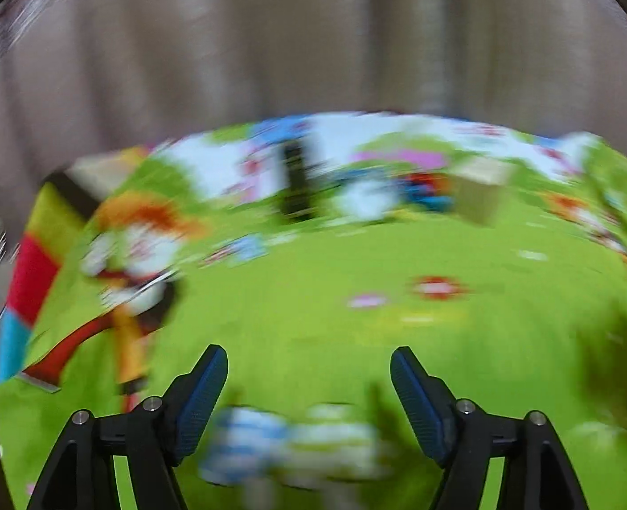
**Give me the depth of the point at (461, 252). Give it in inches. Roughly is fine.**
Estimated at 8 inches.

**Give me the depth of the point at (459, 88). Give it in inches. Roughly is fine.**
Estimated at 15 inches.

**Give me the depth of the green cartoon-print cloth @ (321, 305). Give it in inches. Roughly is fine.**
Estimated at 7 inches.

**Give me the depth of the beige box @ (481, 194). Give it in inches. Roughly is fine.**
Estimated at 9 inches.

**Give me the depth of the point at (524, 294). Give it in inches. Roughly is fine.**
Estimated at 7 inches.

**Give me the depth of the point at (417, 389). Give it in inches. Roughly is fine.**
Estimated at 3 inches.

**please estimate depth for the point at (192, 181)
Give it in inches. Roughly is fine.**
Depth: 14 inches.

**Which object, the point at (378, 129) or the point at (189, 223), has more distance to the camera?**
My answer is the point at (378, 129).

